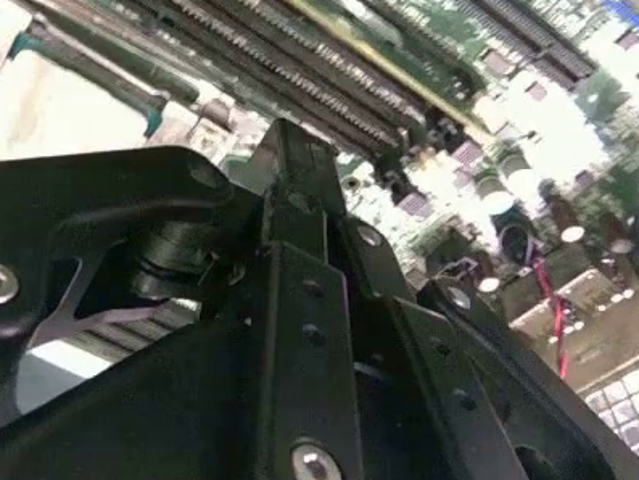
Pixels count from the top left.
(1) Camera-to-spot at column 31, row 424 range?
A: 0.109 meters
B: 0.062 meters
C: 0.035 meters
D: 0.020 meters
Solution: B
(2) Depth order question: does the spot at column 258, row 160 come after the spot at column 346, row 426 going away from the camera?
A: Yes
B: No
Solution: A
(3) camera to the cpu @ column 58, row 107 distance pls
A: 0.052 meters
B: 0.165 meters
C: 0.093 meters
Solution: B
(4) Which of these two is further from the camera: the spot at column 300, row 292, the spot at column 200, row 21?
A: the spot at column 300, row 292
B: the spot at column 200, row 21
Solution: B
(5) Now find how far the cpu @ column 58, row 107 is from the spot at column 346, row 426.
A: 0.239 meters
B: 0.130 meters
C: 0.071 meters
Solution: B
(6) How far is the spot at column 578, row 240 from where the picture was taken?
A: 0.136 meters
B: 0.205 meters
Solution: B
(7) How much distance separates the camera from the spot at column 253, row 374?
A: 0.077 meters
B: 0.138 meters
Solution: A
